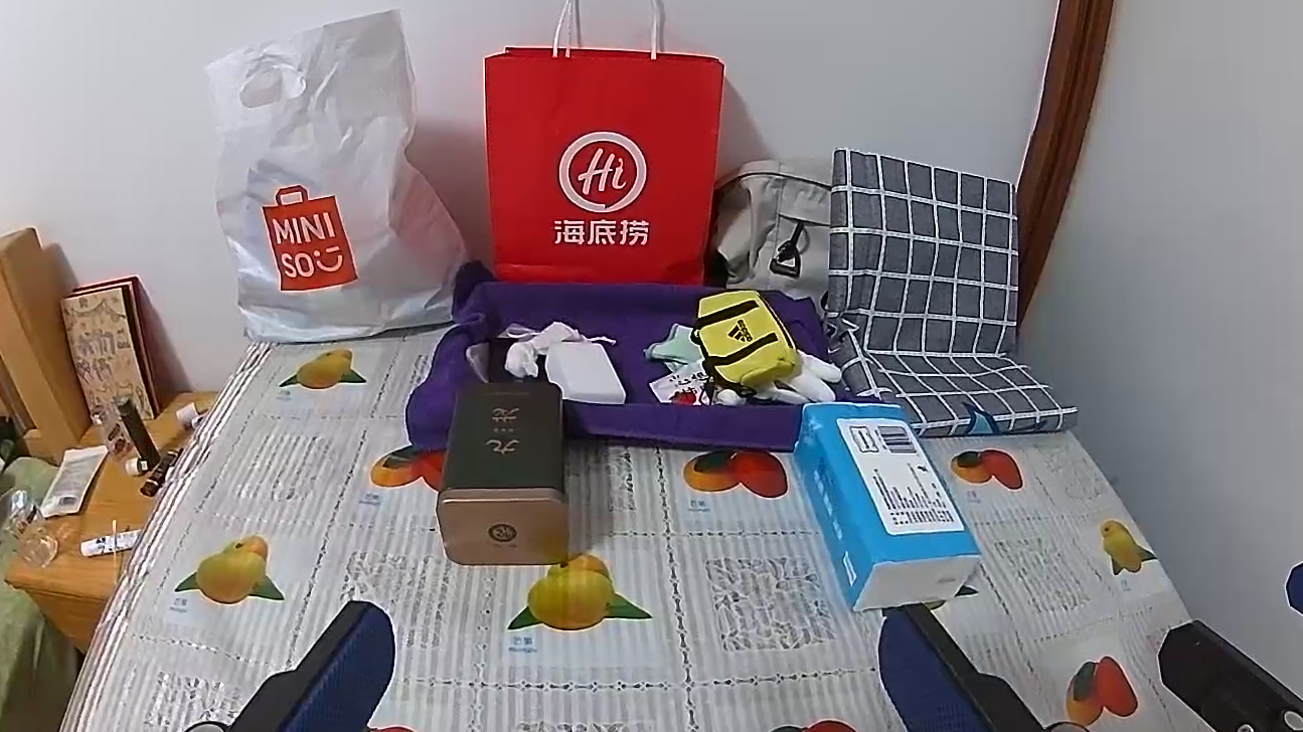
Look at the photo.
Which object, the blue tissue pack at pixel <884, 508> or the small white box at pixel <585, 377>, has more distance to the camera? The small white box
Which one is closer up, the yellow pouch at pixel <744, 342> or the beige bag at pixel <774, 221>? The yellow pouch
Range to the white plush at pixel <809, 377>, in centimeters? About 51.3cm
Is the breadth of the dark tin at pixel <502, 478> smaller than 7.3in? Yes
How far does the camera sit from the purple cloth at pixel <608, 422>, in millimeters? About 478mm
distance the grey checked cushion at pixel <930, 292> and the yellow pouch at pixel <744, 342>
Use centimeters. About 25.7cm
